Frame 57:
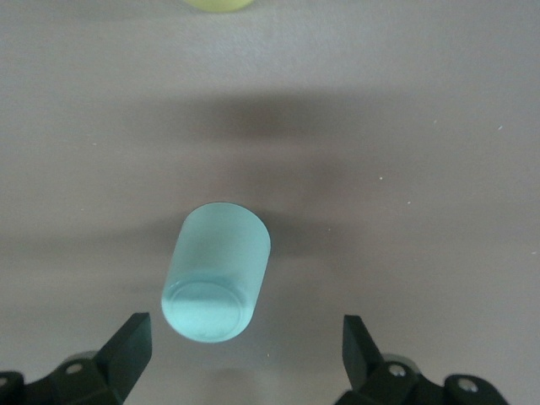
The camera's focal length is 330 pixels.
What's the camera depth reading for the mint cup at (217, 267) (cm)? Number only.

19.6

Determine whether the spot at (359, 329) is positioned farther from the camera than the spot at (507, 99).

No

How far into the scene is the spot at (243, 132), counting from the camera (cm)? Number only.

24.0

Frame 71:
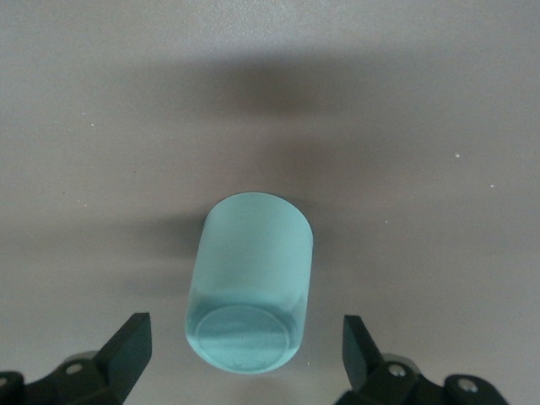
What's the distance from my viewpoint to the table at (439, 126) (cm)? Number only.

18.6

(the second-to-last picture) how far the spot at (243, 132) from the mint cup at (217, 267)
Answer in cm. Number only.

10.1

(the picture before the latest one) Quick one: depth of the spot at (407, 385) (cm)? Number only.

9.8

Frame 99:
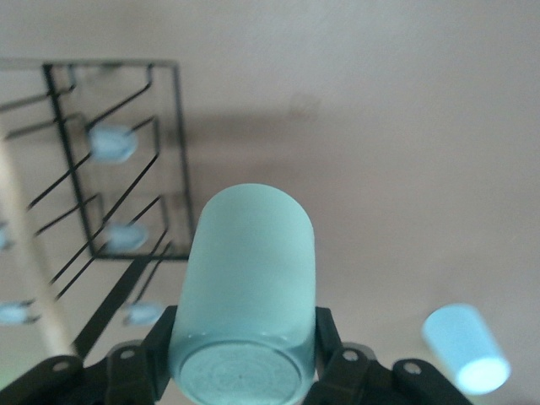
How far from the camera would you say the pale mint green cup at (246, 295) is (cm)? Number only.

12.9

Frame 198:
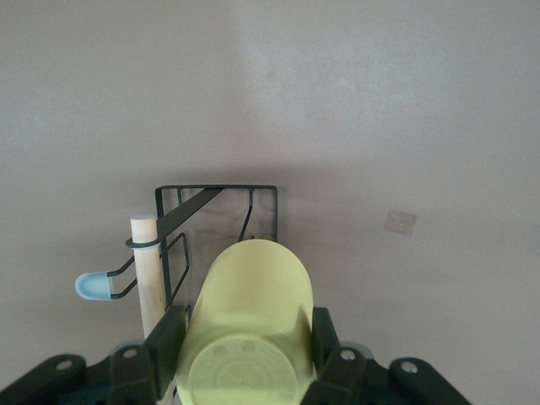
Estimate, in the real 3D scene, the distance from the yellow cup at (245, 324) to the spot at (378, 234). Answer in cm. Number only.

25.1

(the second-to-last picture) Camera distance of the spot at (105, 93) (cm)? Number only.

33.5

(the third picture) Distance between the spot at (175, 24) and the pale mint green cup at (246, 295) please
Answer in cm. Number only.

28.8

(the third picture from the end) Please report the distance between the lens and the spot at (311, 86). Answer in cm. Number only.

17.9

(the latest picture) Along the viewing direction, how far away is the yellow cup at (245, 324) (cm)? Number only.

13.1

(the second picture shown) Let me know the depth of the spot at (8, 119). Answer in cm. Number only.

19.4

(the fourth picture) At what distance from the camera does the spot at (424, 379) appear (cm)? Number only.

9.9

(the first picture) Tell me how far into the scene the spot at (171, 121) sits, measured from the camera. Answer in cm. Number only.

23.7

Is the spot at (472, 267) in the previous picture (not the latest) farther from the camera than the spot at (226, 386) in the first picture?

Yes

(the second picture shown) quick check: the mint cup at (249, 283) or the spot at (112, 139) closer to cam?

mint cup at (249, 283)

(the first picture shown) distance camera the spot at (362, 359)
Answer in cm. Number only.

11.6

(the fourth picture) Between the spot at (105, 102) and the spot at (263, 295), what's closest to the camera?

spot at (263, 295)

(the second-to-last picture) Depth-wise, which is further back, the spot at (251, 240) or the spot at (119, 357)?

spot at (251, 240)

